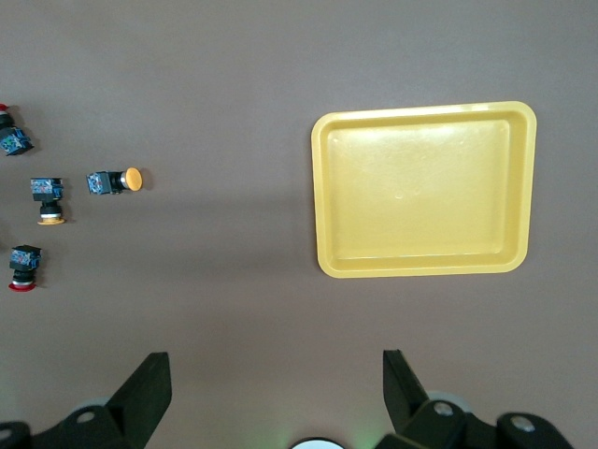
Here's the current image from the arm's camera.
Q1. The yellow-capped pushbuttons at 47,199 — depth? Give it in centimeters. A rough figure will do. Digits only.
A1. 60

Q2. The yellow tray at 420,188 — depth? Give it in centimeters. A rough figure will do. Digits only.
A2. 59

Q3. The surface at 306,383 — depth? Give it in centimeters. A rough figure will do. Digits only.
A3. 68

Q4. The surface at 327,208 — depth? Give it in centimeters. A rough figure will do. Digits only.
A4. 59

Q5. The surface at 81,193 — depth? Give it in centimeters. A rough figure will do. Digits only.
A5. 63

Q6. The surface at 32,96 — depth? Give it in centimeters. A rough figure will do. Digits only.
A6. 60

